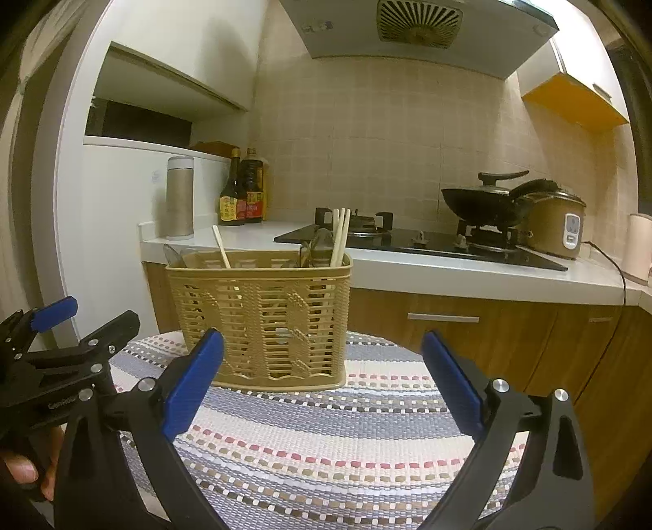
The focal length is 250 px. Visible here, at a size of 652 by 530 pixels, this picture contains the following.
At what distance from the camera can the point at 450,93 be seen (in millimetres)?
768

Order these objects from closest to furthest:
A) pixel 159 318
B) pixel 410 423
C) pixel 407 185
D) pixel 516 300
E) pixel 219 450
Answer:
1. pixel 219 450
2. pixel 410 423
3. pixel 516 300
4. pixel 159 318
5. pixel 407 185

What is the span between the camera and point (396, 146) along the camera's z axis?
2.894ft

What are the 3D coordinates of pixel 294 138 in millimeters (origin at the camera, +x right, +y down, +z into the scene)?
(-120, -529, 951)

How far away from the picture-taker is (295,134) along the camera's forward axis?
945mm

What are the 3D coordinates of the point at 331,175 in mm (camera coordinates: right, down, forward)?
(33, -360, 962)

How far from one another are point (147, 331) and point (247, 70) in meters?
1.085

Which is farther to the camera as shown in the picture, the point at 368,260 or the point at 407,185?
the point at 407,185

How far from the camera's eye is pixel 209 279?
216 millimetres

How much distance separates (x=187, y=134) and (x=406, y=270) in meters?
1.208

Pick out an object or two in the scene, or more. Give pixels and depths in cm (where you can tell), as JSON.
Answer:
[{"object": "gas hob", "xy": [408, 241]}, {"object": "black wok", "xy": [485, 202], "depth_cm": 54.8}, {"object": "rice cooker", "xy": [558, 222]}, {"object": "tan slotted utensil basket", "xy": [261, 314], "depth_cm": 23.4}, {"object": "striped woven cloth", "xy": [326, 444], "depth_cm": 19.1}]

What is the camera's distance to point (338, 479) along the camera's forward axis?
6.01 inches

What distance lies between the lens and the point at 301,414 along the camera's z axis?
228 millimetres

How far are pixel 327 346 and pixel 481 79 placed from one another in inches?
48.69

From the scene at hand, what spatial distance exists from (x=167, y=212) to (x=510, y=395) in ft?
2.192

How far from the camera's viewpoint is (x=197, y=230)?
2.266 feet

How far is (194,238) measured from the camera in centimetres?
56.0

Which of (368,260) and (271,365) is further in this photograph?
(368,260)
